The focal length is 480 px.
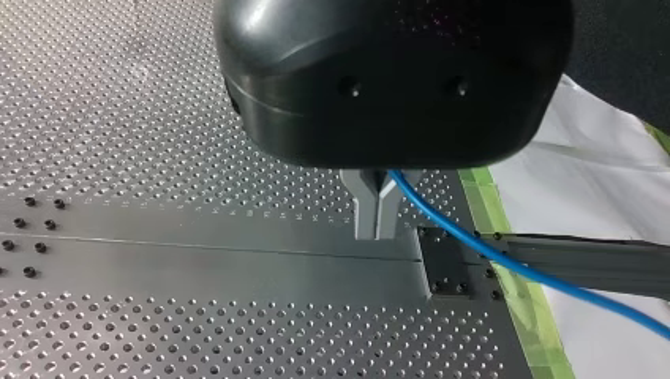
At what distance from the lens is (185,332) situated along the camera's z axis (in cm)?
46.6

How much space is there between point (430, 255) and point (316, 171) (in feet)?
0.62

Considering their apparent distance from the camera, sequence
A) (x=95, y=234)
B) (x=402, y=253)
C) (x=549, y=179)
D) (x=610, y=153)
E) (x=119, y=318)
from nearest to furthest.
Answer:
(x=119, y=318) → (x=95, y=234) → (x=402, y=253) → (x=549, y=179) → (x=610, y=153)

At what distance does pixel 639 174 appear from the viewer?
31.86 inches

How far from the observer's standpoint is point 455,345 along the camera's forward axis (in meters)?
0.52

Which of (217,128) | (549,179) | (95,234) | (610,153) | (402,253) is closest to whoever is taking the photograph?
(95,234)

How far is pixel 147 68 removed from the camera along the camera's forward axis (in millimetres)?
733

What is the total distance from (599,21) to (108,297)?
98.9 cm

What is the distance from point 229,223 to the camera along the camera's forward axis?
0.56m

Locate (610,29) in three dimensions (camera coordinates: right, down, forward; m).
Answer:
(0.525, -0.341, 0.936)

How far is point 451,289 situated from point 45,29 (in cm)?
72.4

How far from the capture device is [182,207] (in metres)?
0.57

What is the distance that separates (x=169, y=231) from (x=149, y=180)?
3.30 inches

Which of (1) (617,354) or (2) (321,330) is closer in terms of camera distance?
(2) (321,330)

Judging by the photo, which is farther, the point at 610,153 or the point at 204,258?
the point at 610,153

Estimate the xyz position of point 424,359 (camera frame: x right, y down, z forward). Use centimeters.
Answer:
(8.7, 16.0, 49.7)

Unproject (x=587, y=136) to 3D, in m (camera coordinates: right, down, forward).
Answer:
(0.441, -0.121, 0.862)

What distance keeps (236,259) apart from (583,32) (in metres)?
0.86

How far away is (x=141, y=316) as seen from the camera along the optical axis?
0.47 meters

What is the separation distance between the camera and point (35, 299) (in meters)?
0.46

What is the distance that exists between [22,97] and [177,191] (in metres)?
0.27

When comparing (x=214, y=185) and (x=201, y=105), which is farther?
(x=201, y=105)

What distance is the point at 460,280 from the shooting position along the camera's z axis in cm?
57.2
